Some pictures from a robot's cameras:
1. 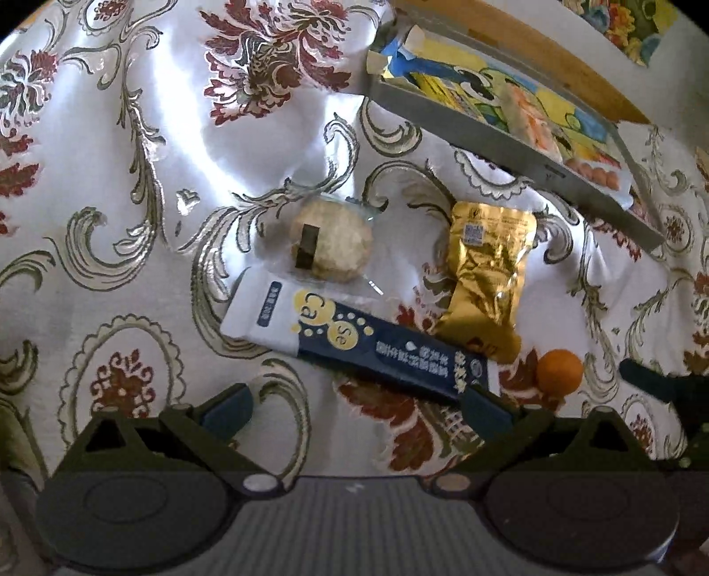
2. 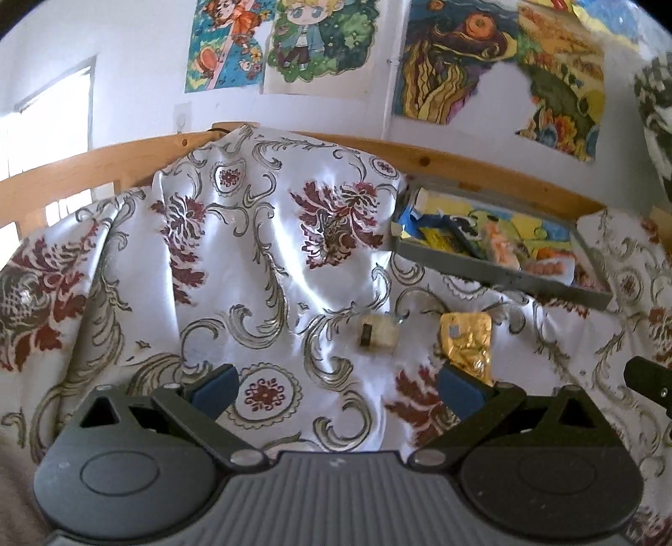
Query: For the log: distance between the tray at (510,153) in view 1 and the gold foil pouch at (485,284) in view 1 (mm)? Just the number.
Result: 125
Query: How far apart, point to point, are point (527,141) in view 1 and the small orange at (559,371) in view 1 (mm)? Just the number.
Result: 196
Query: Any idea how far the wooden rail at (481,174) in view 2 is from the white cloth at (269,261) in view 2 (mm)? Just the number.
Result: 485
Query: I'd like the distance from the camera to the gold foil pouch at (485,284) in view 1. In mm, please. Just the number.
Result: 198
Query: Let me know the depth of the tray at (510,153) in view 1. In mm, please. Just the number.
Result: 229
